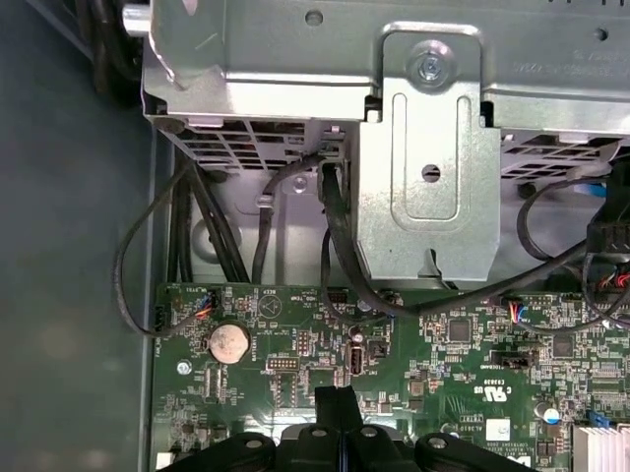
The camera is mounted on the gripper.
**Question:** How far does the camera sit from the metal drive cage at 428,147 (inches)? Digits only.
**Answer:** 5.1

**Question:** What's the distance to the spot at 523,155 from the camera position (inches)? Digits only.
**Answer:** 6.7

**Question:** Depth to the spot at 583,456, please. Report lengths in inches. Digits only.
**Answer:** 8.0

